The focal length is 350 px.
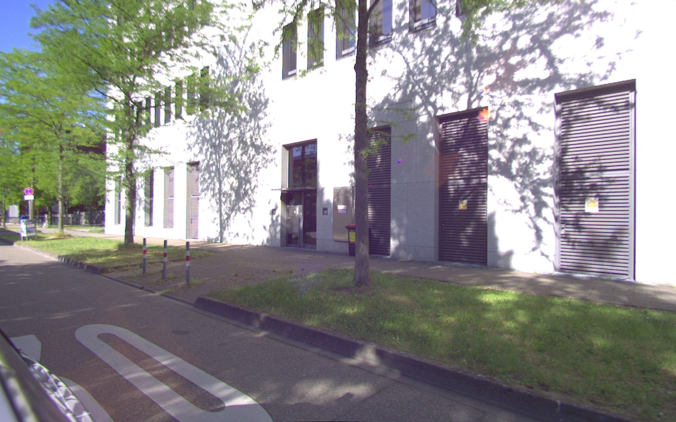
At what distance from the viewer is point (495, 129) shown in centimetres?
918

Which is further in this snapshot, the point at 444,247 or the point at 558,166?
the point at 444,247

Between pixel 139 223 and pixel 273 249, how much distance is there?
47.7 ft

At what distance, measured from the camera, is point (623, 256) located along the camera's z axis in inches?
301

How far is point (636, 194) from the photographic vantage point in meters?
7.59

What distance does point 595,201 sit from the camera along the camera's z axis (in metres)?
8.00

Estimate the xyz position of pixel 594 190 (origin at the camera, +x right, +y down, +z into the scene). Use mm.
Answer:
(5964, -437, 7990)

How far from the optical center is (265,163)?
15477 millimetres

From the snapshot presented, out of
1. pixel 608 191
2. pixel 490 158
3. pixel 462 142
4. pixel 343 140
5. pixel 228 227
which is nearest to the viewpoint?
pixel 608 191

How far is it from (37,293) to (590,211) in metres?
12.4

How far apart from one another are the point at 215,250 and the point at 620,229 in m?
14.0

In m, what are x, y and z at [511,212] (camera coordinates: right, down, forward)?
(4.53, 0.06, 8.91)

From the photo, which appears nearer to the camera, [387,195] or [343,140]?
[387,195]

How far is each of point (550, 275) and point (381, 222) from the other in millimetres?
5056

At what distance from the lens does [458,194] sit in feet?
33.1

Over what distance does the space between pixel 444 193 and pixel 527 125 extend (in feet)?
8.95

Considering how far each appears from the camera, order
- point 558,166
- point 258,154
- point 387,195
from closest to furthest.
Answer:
point 558,166, point 387,195, point 258,154

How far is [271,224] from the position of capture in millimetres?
15124

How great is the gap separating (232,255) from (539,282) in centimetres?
999

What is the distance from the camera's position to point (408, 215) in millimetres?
10808

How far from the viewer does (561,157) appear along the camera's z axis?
27.7 feet

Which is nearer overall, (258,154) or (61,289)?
(61,289)

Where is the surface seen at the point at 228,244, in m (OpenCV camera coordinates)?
(-5.13, 1.68, 17.26)
